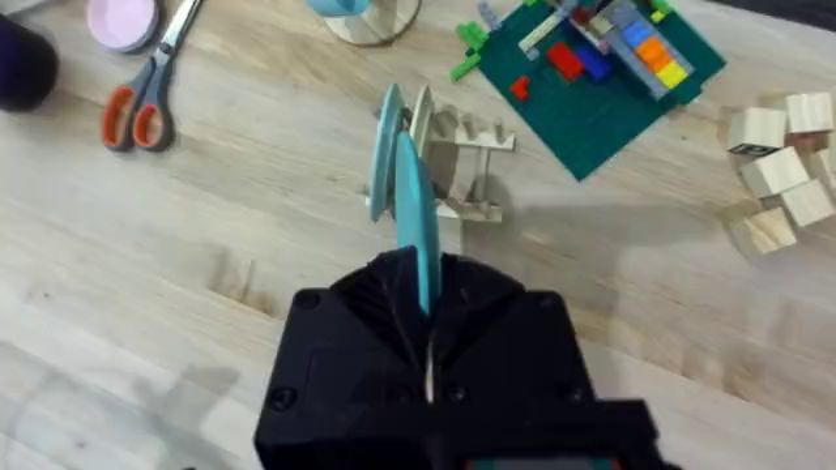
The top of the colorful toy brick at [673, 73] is 7.0 centimeters above the table.
